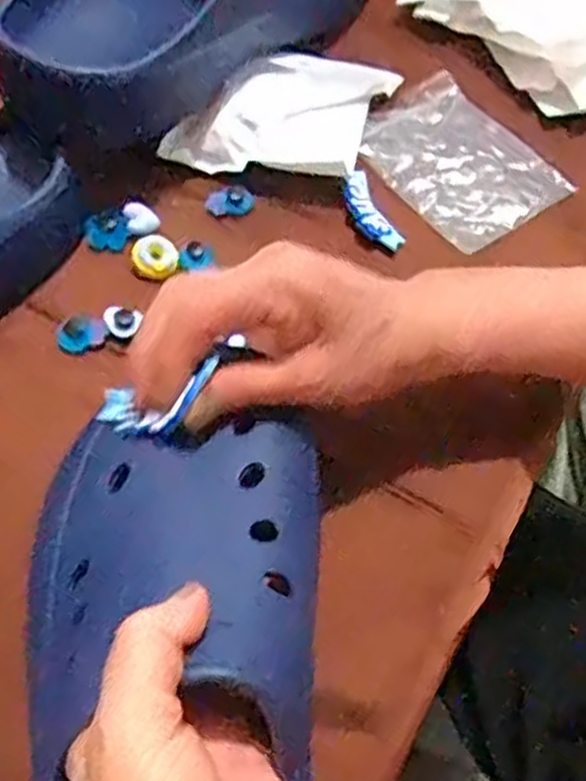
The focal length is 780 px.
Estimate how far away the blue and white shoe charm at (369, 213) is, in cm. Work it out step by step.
Opposite edges: (346, 175), (395, 254)
Actual span: about 5.4 cm
Apparent span = sqrt((395 - 346)^2 + (254 - 175)^2) = 93 px
Depth = focal length * actual span / apparent span = 780 * 5.4 / 93 = 45.3 cm
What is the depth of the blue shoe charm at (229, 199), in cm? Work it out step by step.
Opposite edges: (204, 202), (255, 200)
Actual span: about 2.9 cm
Apparent span = sqrt((255 - 204)^2 + (202 - 200)^2) = 51 px
Depth = focal length * actual span / apparent span = 780 * 2.9 / 51 = 44.4 cm
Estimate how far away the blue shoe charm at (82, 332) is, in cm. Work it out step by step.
Opposite edges: (55, 335), (107, 335)
Actual span: about 2.7 cm
Apparent span = 107 - 55 = 52 px
Depth = focal length * actual span / apparent span = 780 * 2.7 / 52 = 40.5 cm
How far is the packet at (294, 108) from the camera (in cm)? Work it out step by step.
Opposite edges: (157, 154), (402, 77)
Actual span: about 15.3 cm
Apparent span = sqrt((402 - 157)^2 + (154 - 77)^2) = 257 px
Depth = focal length * actual span / apparent span = 780 * 15.3 / 257 = 46.4 cm
